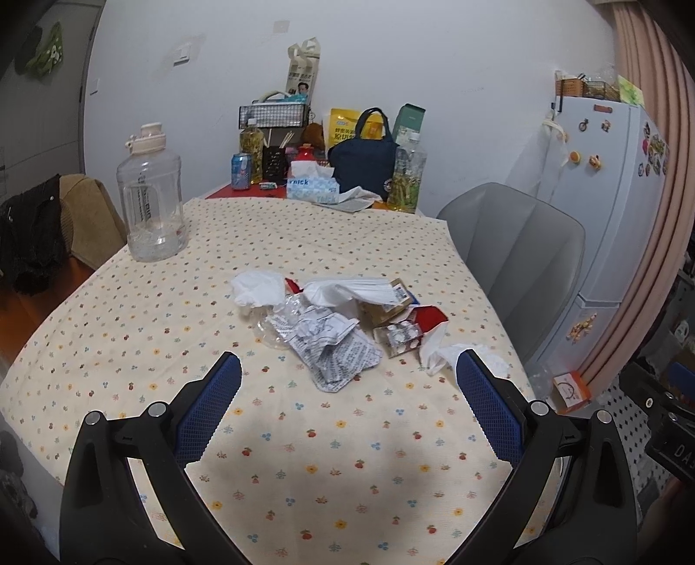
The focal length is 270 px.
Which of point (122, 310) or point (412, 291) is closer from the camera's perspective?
point (122, 310)

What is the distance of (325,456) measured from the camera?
0.570ft

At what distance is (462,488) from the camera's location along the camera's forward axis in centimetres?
15.0

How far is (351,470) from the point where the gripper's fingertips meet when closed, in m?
0.117

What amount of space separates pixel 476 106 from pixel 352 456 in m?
1.283

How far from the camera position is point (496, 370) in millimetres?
265

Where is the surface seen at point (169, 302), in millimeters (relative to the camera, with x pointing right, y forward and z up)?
(-232, 292, -31)

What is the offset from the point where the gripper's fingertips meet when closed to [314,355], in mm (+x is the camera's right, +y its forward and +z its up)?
(-26, 79, -28)

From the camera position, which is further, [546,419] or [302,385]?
[302,385]

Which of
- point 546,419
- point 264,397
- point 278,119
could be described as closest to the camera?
point 546,419

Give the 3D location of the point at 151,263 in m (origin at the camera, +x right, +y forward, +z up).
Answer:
(-0.331, 0.364, 0.026)

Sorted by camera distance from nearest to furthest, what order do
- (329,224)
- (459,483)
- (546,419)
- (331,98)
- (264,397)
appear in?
(546,419), (459,483), (264,397), (329,224), (331,98)

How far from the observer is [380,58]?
2.662 feet

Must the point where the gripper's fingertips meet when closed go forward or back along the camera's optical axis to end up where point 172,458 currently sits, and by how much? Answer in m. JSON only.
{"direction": "back", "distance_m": 0.087}

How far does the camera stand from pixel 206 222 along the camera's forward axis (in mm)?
525

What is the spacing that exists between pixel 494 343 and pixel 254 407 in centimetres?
29.3

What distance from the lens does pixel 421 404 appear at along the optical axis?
22.5 cm

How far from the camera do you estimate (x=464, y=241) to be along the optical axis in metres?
0.750

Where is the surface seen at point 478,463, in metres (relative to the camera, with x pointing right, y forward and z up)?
(0.114, 0.169, -0.160)

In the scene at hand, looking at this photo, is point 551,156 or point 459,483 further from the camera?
point 551,156

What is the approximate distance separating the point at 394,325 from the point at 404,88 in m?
1.041

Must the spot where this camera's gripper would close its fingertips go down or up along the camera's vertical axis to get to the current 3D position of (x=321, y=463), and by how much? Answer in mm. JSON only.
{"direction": "down", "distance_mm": 106}

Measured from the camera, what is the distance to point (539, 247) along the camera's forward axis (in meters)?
0.571

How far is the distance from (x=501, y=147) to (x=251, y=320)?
1266 mm

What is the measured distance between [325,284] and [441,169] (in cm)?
102.6

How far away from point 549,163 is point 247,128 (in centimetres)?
130.3

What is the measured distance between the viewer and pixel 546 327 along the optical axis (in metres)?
0.479
